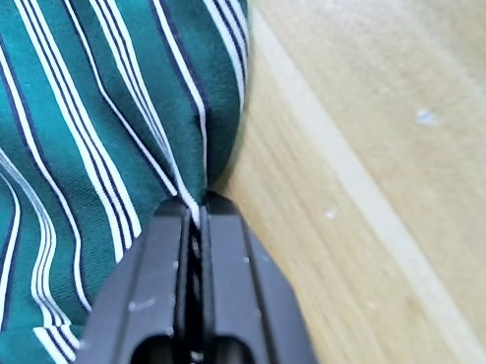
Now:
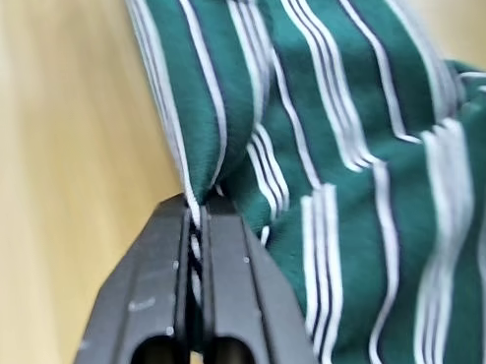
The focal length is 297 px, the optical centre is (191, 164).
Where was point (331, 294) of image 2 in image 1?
out of view
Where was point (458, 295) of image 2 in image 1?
out of view
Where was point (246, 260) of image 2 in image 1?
on the gripper
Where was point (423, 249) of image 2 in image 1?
out of view
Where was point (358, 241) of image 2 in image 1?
out of view
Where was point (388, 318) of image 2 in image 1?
out of view
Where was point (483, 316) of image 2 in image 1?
out of view
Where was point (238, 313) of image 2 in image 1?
on the gripper
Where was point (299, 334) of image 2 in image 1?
on the gripper
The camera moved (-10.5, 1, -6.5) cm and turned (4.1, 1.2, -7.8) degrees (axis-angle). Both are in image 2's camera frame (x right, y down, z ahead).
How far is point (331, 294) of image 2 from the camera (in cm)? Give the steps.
Same point in image 1: out of view, so can't triangulate
Depth ≈ 10.3 cm
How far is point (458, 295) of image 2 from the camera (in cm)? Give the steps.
Same point in image 1: out of view, so can't triangulate
Depth ≈ 10.3 cm
